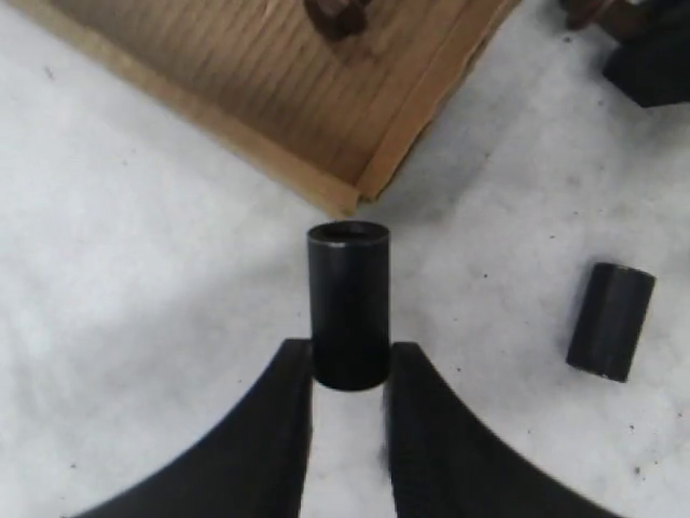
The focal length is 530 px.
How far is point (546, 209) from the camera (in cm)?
17.0
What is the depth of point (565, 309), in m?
0.171
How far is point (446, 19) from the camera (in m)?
0.166
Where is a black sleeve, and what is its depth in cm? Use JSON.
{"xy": [347, 291], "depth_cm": 11.0}
